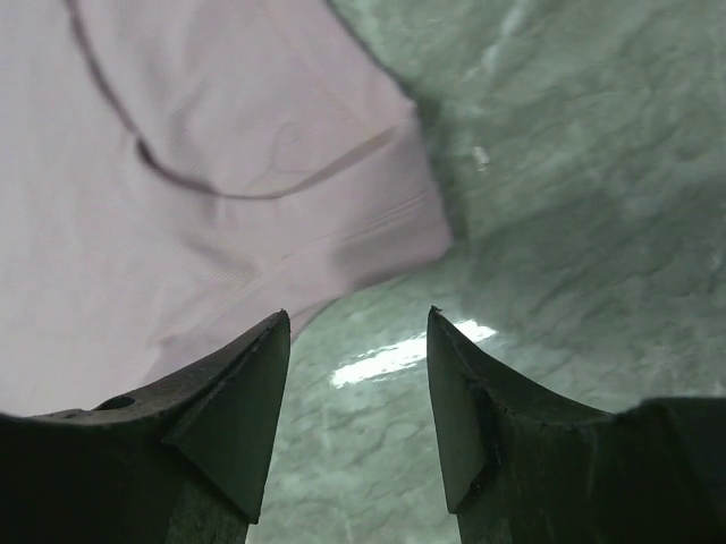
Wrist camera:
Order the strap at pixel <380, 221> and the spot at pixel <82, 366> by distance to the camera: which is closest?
the strap at pixel <380, 221>

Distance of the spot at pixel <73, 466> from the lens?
about 0.048 m

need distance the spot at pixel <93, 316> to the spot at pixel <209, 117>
about 0.152 m

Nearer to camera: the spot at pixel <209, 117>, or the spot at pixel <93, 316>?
the spot at pixel <209, 117>

